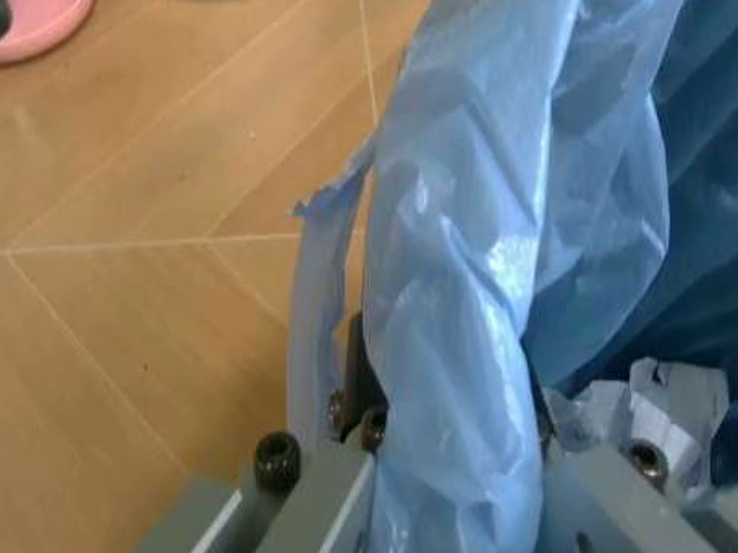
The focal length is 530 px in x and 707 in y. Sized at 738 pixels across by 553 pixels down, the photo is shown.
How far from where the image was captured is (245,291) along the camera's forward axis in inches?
20.46

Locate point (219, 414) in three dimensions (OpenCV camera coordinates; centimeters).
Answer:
(-13.2, 9.2, 46.2)

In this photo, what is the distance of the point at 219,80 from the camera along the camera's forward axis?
0.649 meters

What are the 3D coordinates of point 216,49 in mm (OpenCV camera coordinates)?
(-194, -216, 672)

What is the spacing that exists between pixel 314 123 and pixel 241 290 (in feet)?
0.638

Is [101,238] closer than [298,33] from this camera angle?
Yes

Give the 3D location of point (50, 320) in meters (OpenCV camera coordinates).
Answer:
(-0.294, 0.031, 0.485)

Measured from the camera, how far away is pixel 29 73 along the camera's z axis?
0.624 metres

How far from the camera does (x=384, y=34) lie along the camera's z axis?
0.716 meters

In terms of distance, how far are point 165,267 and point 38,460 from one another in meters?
0.168

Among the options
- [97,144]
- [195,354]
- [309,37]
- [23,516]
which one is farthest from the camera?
[309,37]

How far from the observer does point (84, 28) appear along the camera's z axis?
2.190 ft

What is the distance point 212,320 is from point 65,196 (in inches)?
7.82

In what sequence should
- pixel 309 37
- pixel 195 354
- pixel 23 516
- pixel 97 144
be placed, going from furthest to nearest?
pixel 309 37
pixel 97 144
pixel 195 354
pixel 23 516

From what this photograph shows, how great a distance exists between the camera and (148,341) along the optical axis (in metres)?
0.486

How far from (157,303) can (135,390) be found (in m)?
0.070

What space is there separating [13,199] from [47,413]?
0.648 feet

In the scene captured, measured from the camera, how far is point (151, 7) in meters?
0.696

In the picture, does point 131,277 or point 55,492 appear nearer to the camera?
point 55,492

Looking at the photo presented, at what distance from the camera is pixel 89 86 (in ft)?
2.043

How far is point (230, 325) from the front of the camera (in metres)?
0.503

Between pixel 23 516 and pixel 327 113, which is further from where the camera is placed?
pixel 327 113

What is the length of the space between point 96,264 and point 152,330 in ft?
0.277
